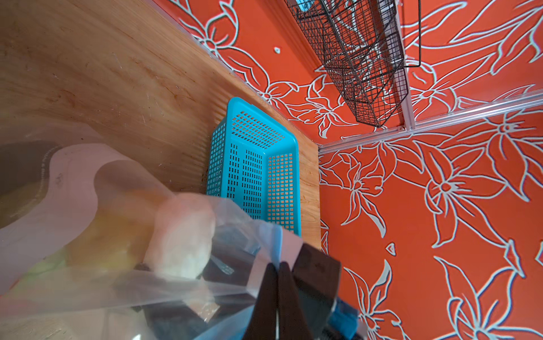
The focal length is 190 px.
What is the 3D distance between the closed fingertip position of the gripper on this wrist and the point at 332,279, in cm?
3.3

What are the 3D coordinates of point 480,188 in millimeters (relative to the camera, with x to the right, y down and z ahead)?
(674, 79, 625)

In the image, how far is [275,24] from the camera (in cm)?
45.2

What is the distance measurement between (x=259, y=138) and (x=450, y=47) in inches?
20.76

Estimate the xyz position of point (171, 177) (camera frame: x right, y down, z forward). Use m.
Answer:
(-0.202, 0.026, 0.368)

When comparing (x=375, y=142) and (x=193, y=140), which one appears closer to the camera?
(x=193, y=140)

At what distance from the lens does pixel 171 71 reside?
402 mm

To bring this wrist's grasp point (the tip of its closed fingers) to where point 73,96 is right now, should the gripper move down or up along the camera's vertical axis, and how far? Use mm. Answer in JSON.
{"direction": "up", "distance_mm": 142}

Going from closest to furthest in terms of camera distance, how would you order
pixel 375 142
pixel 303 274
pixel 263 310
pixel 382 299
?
1. pixel 263 310
2. pixel 303 274
3. pixel 382 299
4. pixel 375 142

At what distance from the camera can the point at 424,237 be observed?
678 mm

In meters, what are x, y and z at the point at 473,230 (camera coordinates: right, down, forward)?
(0.634, 0.202, 0.609)

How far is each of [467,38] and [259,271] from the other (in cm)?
66.4

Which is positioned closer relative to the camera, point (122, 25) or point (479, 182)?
point (122, 25)

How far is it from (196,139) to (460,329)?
0.905 meters

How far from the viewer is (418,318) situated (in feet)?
2.068

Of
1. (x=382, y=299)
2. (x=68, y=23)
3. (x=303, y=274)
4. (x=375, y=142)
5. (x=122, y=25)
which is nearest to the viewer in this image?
(x=303, y=274)

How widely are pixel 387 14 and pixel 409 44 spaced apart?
0.132m

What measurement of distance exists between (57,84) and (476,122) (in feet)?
3.618

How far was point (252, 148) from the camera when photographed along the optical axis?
22.07 inches

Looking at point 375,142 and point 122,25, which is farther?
point 375,142

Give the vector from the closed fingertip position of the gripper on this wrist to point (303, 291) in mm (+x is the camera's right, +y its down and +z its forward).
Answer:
(15, 10, 2)

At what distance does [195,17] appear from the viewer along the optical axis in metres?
0.442

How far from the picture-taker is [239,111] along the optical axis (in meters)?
0.424

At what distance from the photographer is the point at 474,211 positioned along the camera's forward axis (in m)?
0.620

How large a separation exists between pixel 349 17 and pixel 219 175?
425 millimetres

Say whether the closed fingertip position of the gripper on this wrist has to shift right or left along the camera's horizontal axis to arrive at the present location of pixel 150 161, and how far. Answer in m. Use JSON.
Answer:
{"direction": "left", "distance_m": 0.226}

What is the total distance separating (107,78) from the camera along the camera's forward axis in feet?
1.024
